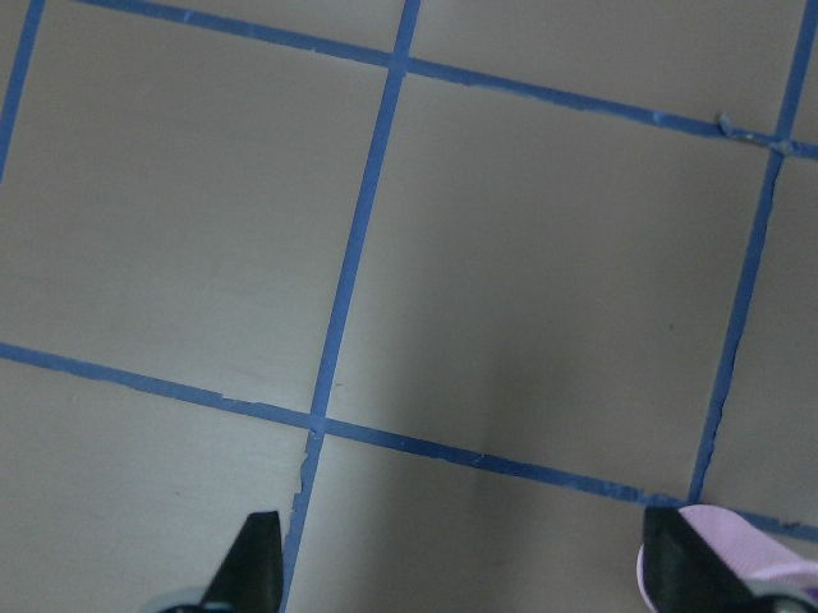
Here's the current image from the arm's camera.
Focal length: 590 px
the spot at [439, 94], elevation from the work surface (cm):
0.0
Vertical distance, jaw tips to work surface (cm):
23.5
